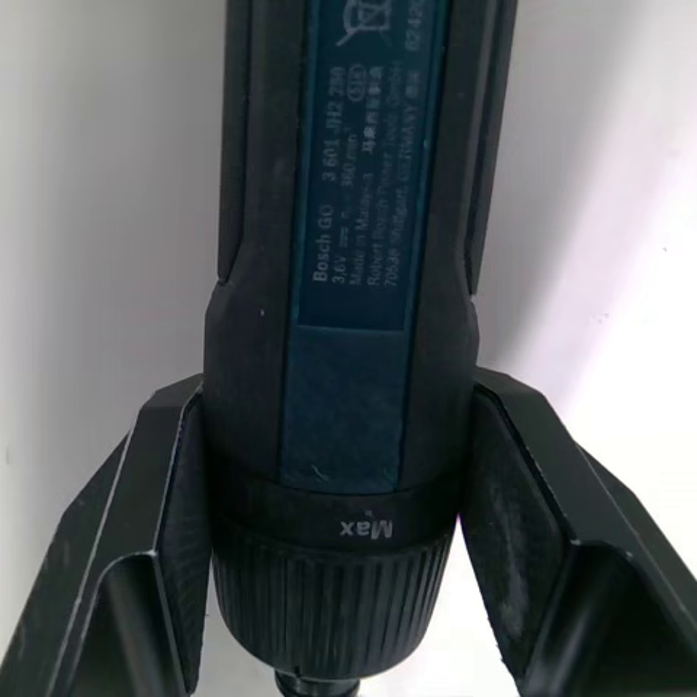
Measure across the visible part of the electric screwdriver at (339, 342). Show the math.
True size: about 3.5 cm
Edge pixels: (205, 334), (476, 352)
Size in the image = sqrt((476 - 205)^2 + (352 - 334)^2) = 272 px
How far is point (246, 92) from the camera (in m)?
0.07
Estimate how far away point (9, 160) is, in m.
0.10
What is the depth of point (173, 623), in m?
0.07
